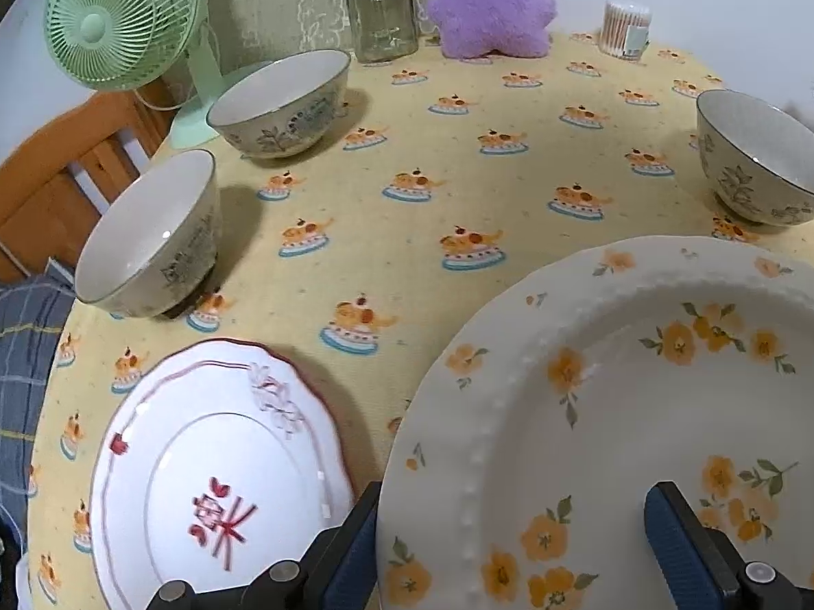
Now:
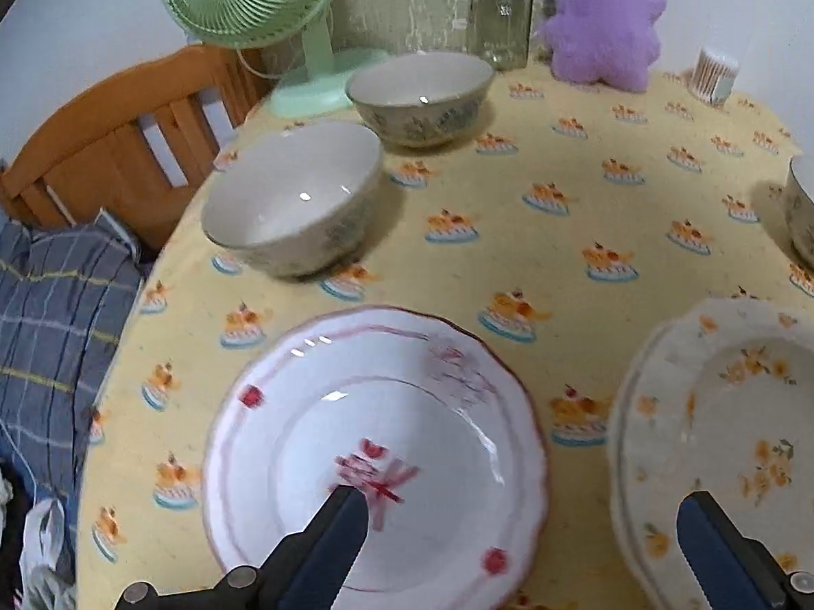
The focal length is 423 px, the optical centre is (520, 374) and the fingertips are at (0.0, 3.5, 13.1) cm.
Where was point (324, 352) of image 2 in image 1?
[169, 393]
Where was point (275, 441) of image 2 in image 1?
[146, 484]
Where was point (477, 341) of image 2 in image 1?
[291, 366]
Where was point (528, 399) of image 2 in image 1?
[335, 426]
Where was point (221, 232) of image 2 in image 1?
[86, 288]
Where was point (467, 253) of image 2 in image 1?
[316, 264]
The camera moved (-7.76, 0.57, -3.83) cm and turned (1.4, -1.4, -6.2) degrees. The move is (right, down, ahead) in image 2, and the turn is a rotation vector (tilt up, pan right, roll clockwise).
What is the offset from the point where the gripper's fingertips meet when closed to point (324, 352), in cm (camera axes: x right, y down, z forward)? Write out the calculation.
Same point in image 1: (169, 393)
Lens distortion: too large to triangulate
Estimated depth ≈ 21.2 cm
Right of the camera ≈ -10.6 cm
Down from the camera ≈ -1.2 cm
From the fingertips = (right, down, depth) - fingertips = (-10.6, -1.2, 21.2) - (0.0, 3.5, 13.1) = (-10.6, -4.7, 8.1) cm
Between the fingers? no
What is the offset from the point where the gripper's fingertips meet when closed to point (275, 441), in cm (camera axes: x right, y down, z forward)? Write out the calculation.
Same point in image 1: (146, 484)
Lens distortion: too large to triangulate
Estimated depth ≈ 20.2 cm
Right of the camera ≈ -13.5 cm
Down from the camera ≈ 3.6 cm
From the fingertips = (right, down, depth) - fingertips = (-13.5, 3.6, 20.2) - (0.0, 3.5, 13.1) = (-13.5, 0.1, 7.1) cm
Between the fingers? no
